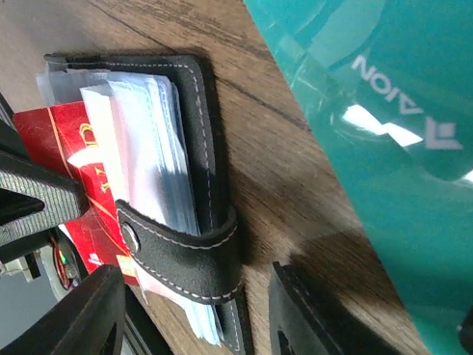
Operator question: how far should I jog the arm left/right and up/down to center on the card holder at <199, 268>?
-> 0.1 centimeters right, 0.5 centimeters up
